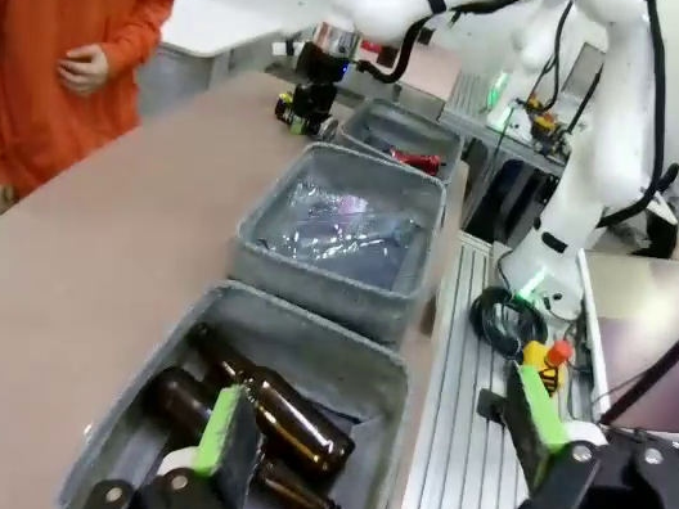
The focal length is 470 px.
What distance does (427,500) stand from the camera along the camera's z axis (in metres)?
0.555

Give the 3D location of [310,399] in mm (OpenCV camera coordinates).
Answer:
(-31, 151, 470)

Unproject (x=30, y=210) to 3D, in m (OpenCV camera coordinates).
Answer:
(-0.418, -0.062, 0.532)

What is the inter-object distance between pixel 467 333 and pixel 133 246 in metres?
0.596

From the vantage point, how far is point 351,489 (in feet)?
1.300

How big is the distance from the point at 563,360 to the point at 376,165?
46.1 cm

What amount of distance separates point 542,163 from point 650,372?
1.378 meters

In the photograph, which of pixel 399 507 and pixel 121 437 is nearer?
pixel 121 437

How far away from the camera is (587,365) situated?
849 millimetres

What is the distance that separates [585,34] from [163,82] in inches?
80.08

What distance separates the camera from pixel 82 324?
1.453ft

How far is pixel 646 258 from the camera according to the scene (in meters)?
1.098

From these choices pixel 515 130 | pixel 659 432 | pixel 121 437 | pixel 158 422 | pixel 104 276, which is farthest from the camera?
pixel 515 130

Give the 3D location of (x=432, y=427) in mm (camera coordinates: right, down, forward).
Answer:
(138, 258, 654)

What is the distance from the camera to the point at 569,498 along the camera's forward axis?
0.075m

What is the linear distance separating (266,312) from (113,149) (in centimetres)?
44.2

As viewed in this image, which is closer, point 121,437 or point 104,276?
point 121,437

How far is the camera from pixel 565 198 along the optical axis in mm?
846

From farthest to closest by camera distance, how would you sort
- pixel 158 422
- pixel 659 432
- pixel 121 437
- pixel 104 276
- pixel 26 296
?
pixel 659 432, pixel 104 276, pixel 26 296, pixel 158 422, pixel 121 437

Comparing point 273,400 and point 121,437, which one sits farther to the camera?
point 273,400

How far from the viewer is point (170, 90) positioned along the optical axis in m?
1.373

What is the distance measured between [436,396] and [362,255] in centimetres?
25.5

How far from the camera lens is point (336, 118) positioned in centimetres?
101.9
